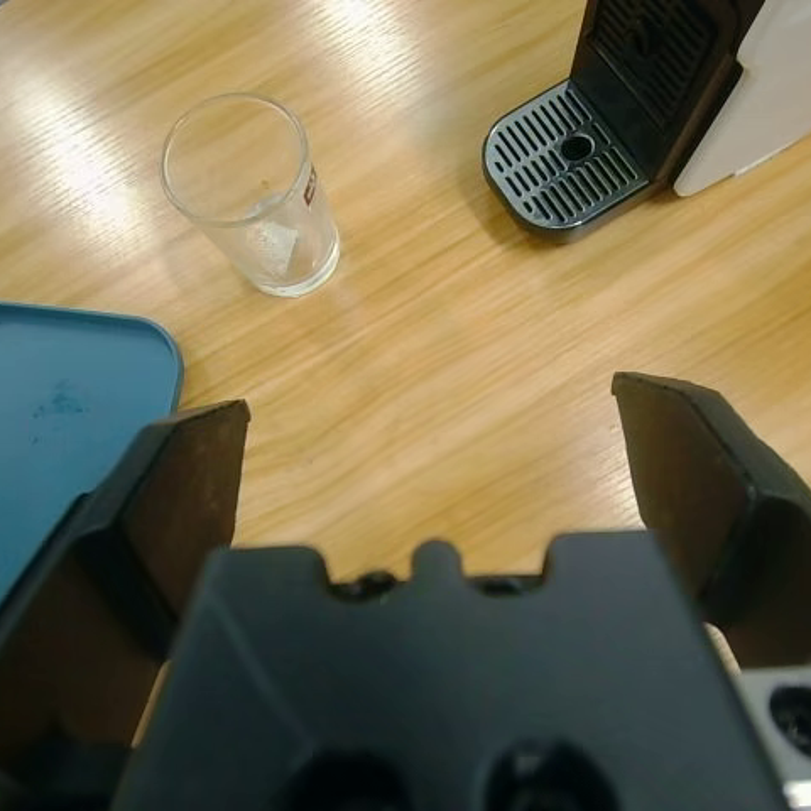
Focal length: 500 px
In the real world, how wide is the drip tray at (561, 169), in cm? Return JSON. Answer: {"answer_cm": 7.4}
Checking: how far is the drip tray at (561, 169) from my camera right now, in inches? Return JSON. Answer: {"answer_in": 11.5}
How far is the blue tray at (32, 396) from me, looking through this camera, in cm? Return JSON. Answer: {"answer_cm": 31.1}
